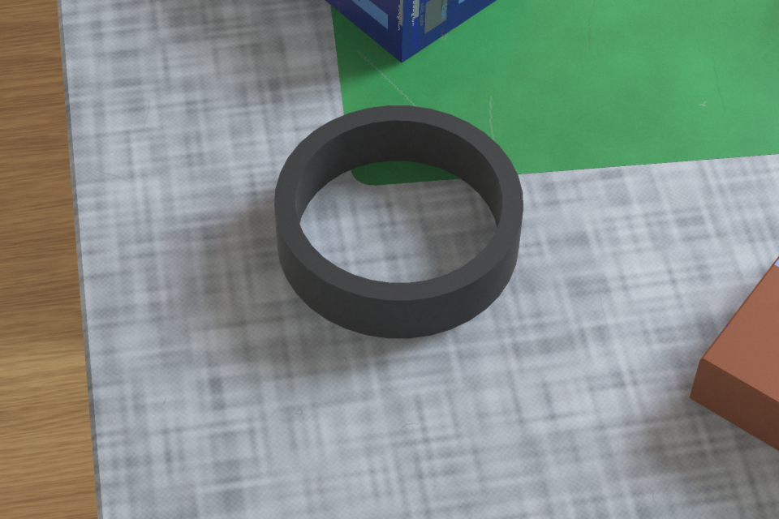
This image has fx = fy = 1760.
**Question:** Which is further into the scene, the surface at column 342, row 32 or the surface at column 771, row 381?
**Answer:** the surface at column 342, row 32

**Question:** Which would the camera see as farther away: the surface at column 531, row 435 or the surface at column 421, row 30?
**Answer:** The surface at column 421, row 30, I'd say.

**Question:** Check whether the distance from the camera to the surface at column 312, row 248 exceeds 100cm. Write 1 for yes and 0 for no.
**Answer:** 0

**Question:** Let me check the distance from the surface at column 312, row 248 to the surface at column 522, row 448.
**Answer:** 10.3cm

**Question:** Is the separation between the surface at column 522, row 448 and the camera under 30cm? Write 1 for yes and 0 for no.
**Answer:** 0

